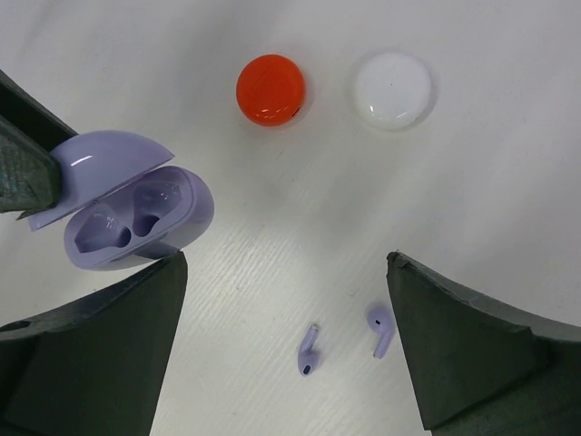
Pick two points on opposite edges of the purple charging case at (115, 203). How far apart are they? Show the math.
Real size ≈ 4.9 cm
Edge pixels: (51, 151), (175, 251)
Apparent size = √((175 - 51)² + (251 - 151)²) = 159 px
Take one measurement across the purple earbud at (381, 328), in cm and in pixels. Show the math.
Real size ≈ 3.0 cm
Edge pixels: (378, 306), (386, 352)
Apparent size = √((386 - 378)² + (352 - 306)²) = 47 px
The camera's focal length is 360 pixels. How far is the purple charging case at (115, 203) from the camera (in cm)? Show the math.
Depth = focal length × real size / apparent size = 360 × 4.9 / 159 = 11.1 cm
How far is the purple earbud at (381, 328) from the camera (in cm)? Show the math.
Depth = focal length × real size / apparent size = 360 × 3.0 / 47 = 23.0 cm
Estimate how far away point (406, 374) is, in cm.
23.0
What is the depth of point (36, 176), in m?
0.091
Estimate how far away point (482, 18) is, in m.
0.228
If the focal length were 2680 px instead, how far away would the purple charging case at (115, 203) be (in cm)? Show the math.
Depth = focal length × real size / apparent size = 2680 × 4.9 / 159 = 82.6 cm
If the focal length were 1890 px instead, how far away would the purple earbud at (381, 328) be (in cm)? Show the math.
Depth = focal length × real size / apparent size = 1890 × 3.0 / 47 = 120.6 cm
